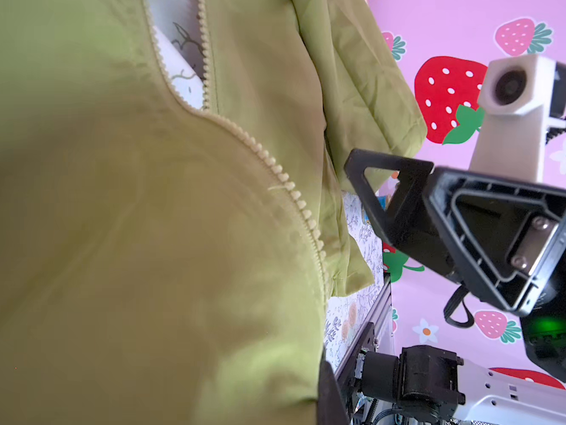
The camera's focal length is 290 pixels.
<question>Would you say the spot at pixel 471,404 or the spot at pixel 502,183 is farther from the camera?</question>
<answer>spot at pixel 471,404</answer>
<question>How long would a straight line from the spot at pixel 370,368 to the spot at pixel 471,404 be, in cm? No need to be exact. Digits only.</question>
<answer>14</answer>
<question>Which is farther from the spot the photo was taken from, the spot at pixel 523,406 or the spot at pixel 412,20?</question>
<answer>spot at pixel 412,20</answer>
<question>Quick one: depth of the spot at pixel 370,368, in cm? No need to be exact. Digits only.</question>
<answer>43</answer>
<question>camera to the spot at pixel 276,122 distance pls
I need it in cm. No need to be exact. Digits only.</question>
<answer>21</answer>
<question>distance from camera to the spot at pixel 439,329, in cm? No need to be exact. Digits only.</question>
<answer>67</answer>
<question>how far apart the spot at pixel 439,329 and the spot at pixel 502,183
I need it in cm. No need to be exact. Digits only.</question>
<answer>68</answer>
